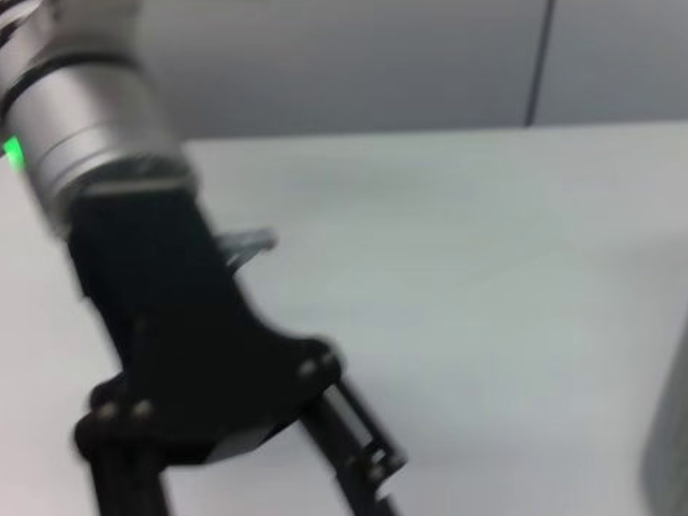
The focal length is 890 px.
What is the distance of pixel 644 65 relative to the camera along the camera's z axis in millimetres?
761

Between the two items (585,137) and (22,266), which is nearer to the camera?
(22,266)

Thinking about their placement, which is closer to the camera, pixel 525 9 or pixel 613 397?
pixel 613 397

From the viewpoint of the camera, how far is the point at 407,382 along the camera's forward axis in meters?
0.473

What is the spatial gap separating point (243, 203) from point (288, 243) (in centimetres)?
4.9

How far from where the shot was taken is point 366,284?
1.733ft

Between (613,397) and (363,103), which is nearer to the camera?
(613,397)

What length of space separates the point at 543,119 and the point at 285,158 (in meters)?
0.275

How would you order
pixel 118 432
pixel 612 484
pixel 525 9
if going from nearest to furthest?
pixel 118 432 < pixel 612 484 < pixel 525 9

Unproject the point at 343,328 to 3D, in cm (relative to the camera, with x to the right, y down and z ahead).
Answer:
(0.0, 4.0, 50.1)

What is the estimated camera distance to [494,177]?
0.613m

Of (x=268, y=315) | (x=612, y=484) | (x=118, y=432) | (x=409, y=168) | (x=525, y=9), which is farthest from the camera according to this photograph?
(x=525, y=9)

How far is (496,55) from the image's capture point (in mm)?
735

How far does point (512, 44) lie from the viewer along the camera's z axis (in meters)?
0.731

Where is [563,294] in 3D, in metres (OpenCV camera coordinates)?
(0.131, 0.022, 0.528)

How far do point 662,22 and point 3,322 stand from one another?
1.826 feet

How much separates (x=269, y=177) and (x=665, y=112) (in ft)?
1.294

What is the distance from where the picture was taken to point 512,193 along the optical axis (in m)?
0.601

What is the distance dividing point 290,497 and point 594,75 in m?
0.498

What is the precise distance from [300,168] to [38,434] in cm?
25.5

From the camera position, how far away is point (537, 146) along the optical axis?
0.643 meters

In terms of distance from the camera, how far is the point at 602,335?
1.649 feet

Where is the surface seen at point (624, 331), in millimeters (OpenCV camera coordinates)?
(161, 42, 506)
